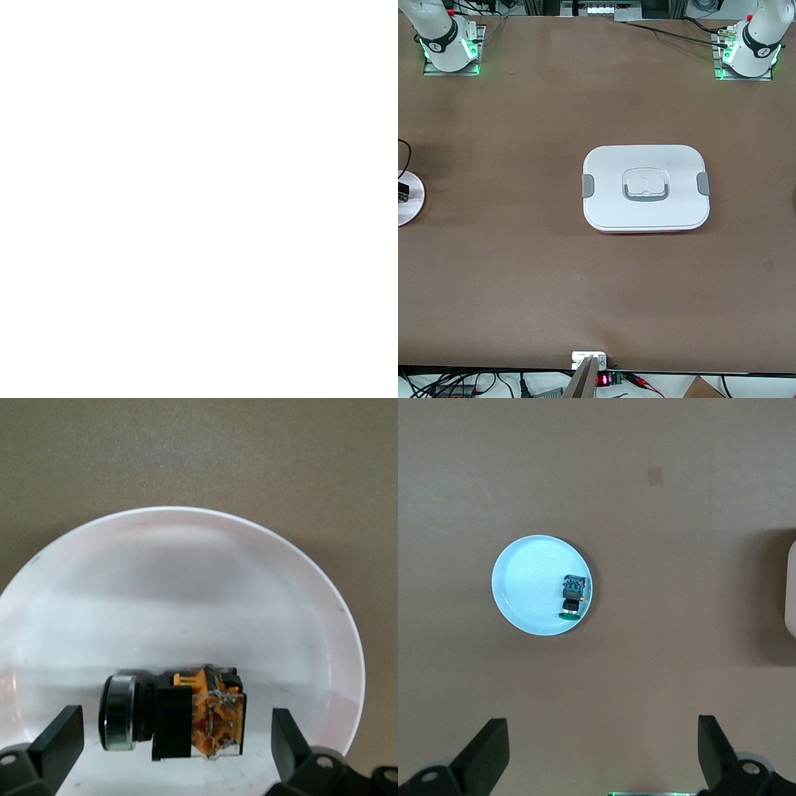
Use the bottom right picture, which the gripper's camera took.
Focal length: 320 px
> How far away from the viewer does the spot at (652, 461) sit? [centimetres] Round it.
54 centimetres.
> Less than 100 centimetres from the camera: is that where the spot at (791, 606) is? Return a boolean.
True
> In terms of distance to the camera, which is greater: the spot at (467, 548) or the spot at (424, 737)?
The spot at (424, 737).
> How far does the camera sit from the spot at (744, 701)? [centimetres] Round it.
60 centimetres.
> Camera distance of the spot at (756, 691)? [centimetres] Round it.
59 centimetres.
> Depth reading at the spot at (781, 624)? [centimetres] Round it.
56 centimetres.
